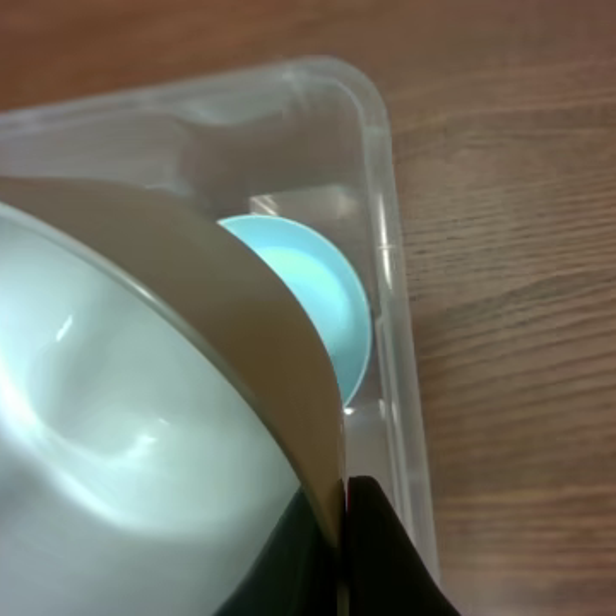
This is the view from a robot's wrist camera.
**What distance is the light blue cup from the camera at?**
11.5 inches

